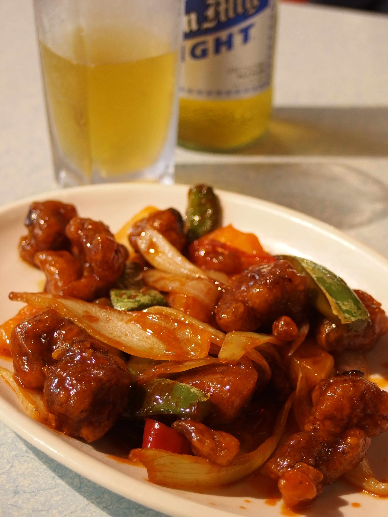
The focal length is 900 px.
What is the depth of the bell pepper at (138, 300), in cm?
35.0
